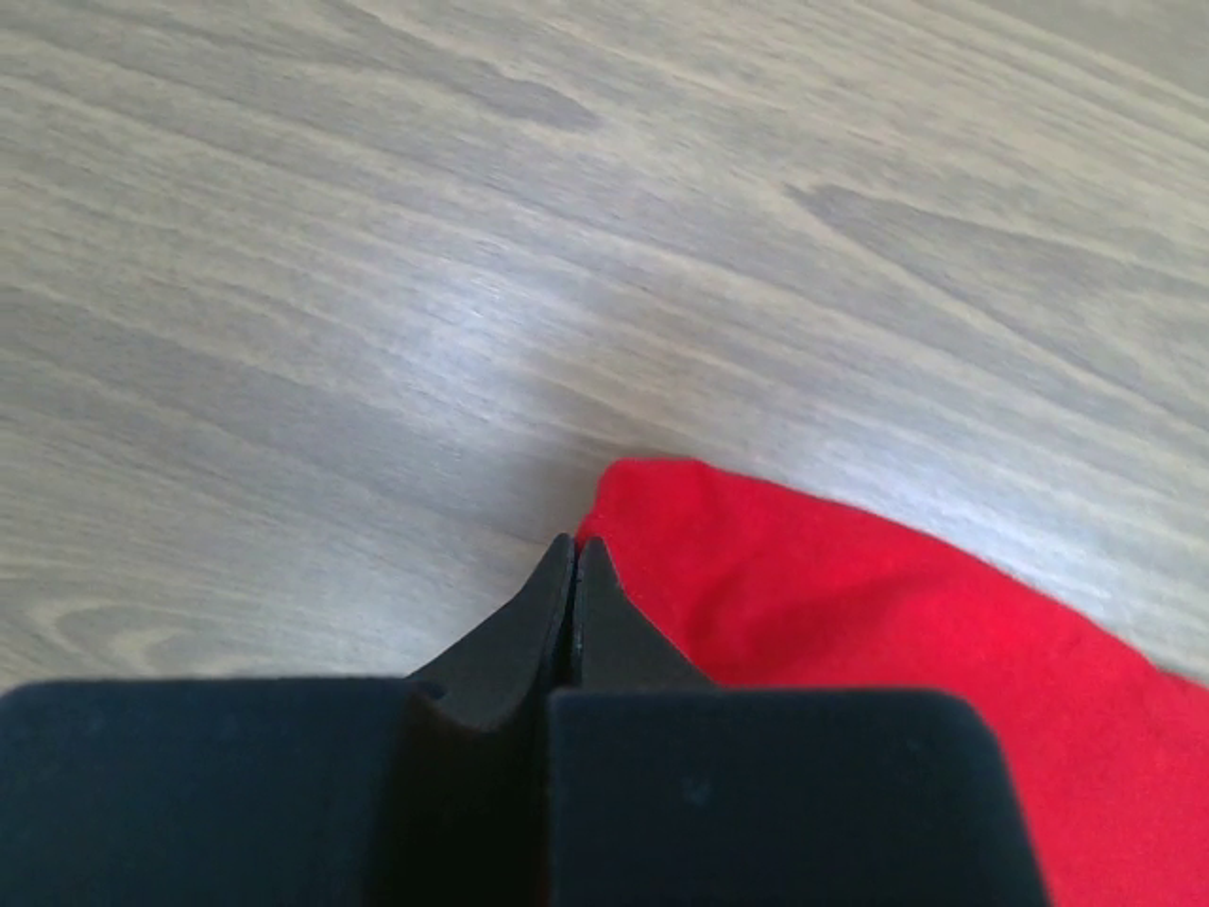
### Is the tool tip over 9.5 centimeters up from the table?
no

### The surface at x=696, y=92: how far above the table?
about 0.0 centimeters

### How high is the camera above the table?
about 18.6 centimeters

